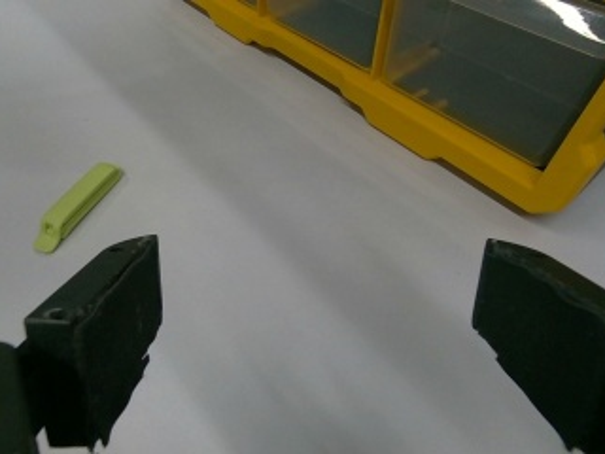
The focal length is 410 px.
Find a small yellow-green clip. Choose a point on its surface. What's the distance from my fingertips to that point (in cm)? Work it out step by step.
Where the fingertips would meet: at (309, 251), depth ~ 11.2 cm
Small yellow-green clip: at (65, 214), depth ~ 22.7 cm
Ahead = object depth - fingertip depth = 22.7 - 11.2 = 11.5 cm
Right of the fingertips ~ -12.6 cm
Down from the fingertips ~ -1.3 cm
Total distance = sqrt(ahead**2 + right**2 + down**2) = sqrt(11.5**2 + (-12.6)**2 + (-1.3)**2) = 17.1 cm
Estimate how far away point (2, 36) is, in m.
0.384
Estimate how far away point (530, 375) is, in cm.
8.1
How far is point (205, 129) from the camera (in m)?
0.288
